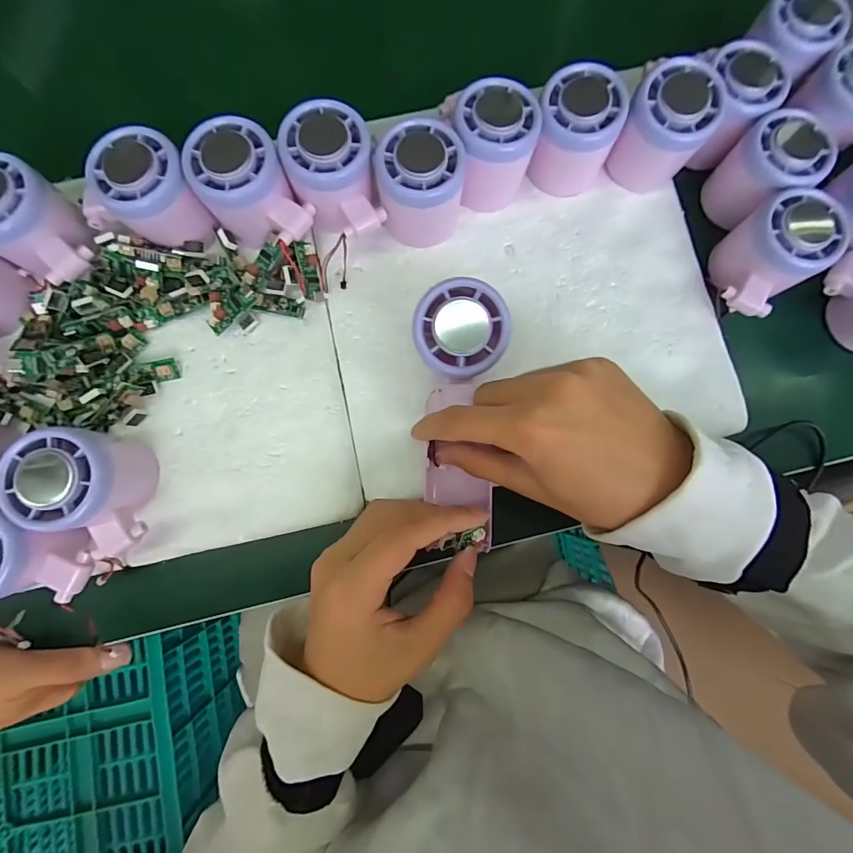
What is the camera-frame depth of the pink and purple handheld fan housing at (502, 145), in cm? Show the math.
Edge pixels: (489, 77), (503, 209)
Actual span across the view: about 9.0 cm
Span in pixels = sqrt((503 - 489)^2 + (209 - 77)^2) = 133 px
Focal length: about 410 px
Depth = focal length * actual span / span in pixels = 410 * 9.0 / 133 = 27.7 cm
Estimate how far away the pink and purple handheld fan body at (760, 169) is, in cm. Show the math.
Edge pixels: (708, 219), (820, 124)
Actual span across the view: about 10.3 cm
Span in pixels = sqrt((820 - 708)^2 + (219 - 124)^2) = 147 px
Depth = focal length * actual span / span in pixels = 410 * 10.3 / 147 = 28.7 cm
